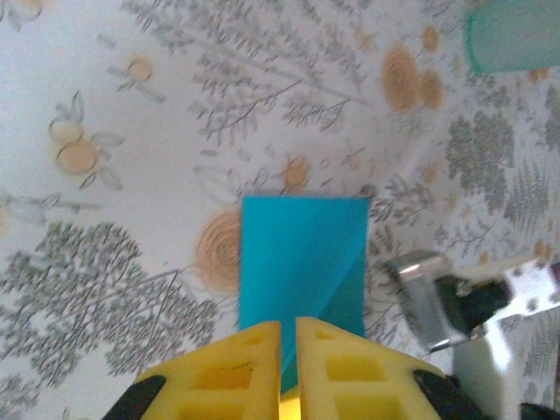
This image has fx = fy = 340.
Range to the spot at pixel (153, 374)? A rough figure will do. 7 cm
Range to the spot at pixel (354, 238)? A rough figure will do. 21 cm
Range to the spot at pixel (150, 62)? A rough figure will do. 14 cm
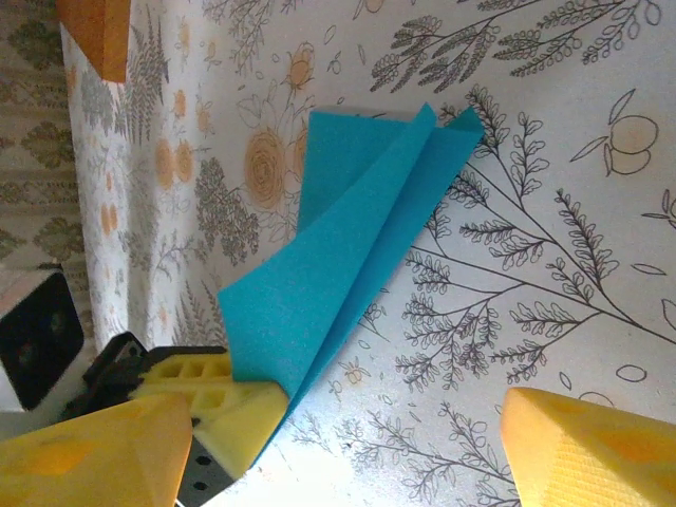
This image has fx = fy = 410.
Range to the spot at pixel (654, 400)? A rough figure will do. 10 cm
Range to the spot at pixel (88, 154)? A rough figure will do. 51 cm
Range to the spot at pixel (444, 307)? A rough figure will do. 14 cm
